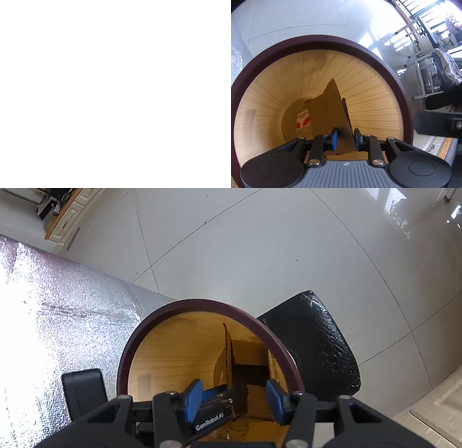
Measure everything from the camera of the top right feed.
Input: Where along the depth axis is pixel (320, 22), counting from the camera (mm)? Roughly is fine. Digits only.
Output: 669
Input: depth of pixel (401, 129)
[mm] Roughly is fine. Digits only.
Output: 175
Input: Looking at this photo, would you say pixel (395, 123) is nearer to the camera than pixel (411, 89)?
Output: yes
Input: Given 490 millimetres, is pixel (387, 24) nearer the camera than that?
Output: no
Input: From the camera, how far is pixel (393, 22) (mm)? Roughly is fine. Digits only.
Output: 1143
